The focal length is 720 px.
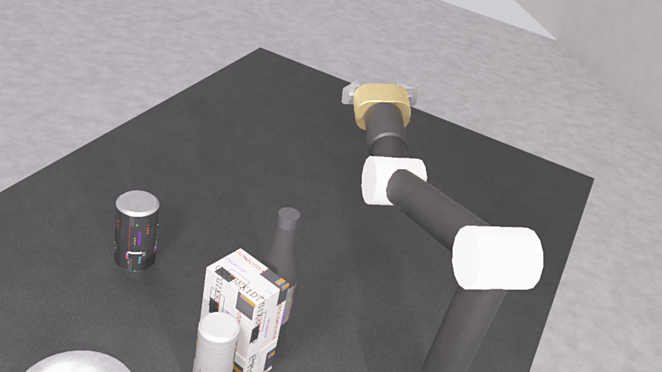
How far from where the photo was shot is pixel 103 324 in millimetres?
1072

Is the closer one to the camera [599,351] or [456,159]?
[456,159]

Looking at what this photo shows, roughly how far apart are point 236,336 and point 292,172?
61.6cm

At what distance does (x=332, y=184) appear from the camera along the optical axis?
58.86 inches

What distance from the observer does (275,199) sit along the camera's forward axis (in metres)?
1.41

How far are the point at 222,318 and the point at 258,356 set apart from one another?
0.10 m

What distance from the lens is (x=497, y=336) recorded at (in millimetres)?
1214

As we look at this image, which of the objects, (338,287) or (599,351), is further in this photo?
(599,351)

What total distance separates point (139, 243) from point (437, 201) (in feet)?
1.68

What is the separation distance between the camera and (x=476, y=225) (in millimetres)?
801

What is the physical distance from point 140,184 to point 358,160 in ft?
1.58

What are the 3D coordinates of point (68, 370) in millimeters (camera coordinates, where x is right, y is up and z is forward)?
(-358, -252, 982)

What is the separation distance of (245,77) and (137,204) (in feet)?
2.51

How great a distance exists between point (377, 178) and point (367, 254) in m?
0.38

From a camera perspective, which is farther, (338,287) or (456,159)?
(456,159)

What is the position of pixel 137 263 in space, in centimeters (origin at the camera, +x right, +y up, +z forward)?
(-31.1, -12.4, 116.1)

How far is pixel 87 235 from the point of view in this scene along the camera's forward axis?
4.018ft

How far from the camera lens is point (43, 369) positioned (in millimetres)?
970

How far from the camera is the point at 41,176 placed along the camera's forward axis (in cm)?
133.5

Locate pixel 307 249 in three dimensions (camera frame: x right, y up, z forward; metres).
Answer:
(-0.042, -0.116, 1.306)

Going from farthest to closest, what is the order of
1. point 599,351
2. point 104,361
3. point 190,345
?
point 599,351
point 190,345
point 104,361

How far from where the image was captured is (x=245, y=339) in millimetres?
964

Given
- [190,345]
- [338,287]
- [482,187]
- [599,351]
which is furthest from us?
[599,351]
